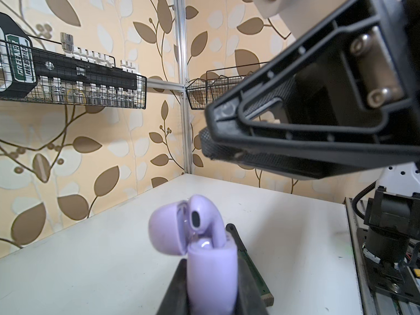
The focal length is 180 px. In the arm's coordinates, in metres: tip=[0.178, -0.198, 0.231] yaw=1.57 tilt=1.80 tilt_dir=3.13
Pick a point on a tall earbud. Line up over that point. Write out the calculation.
Tall earbud: pixel (200, 217)
Going straight down, the gripper lands at: (211, 271)
Error right in the image ≈ -0.003 m
Error up in the image ≈ -0.013 m (measured in the arm's xy plane; from this camera angle, the point appears above the landing spot)
Image right, in the arm's axes = (cos(yaw), sin(yaw)) = (cos(1.57), sin(1.57)) = (0.001, 1.000)
Image up, in the arm's axes = (-sin(yaw), cos(yaw)) = (-1.000, 0.001)
Move = error right × image right + error up × image up = -0.003 × (0.001, 1.000) + (-0.013) × (-1.000, 0.001) = (0.013, -0.003) m
New position = tip + move = (0.178, -0.198) + (0.013, -0.003) = (0.191, -0.201) m
Distance to move = √(0.013² + (-0.003)²) = 0.013 m
Lined up before moving (within 0.02 m)? 0.013 < 0.02, so yes
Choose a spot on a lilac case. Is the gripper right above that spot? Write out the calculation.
Lilac case: pixel (211, 285)
Going straight down, the gripper lands at: (211, 271)
Error right in the image ≈ 0.000 m
Error up in the image ≈ -0.028 m
Image right, in the arm's axes = (cos(yaw), sin(yaw)) = (cos(1.57), sin(1.57)) = (0.001, 1.000)
Image up, in the arm's axes = (-sin(yaw), cos(yaw)) = (-1.000, 0.001)
Move = error right × image right + error up × image up = 0.000 × (0.001, 1.000) + (-0.028) × (-1.000, 0.001) = (0.028, 0.000) m
New position = tip + move = (0.178, -0.198) + (0.028, 0.000) = (0.206, -0.198) m
Distance to move = √(0.028² + 0.000²) = 0.028 m
Lined up (within 0.02 m)? 0.028 ≥ 0.02, so no
